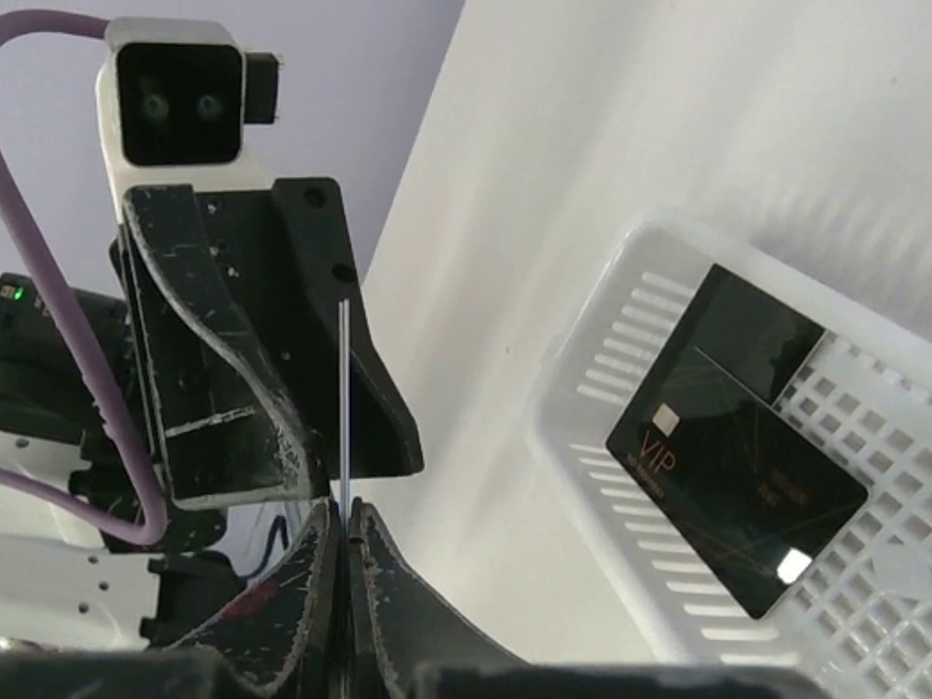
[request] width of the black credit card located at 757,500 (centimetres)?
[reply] 5.2 centimetres.
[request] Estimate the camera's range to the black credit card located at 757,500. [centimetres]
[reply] 22.5 centimetres.
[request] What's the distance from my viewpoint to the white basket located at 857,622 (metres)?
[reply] 0.192 metres.
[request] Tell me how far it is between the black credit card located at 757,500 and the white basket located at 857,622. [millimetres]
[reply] 46 millimetres.
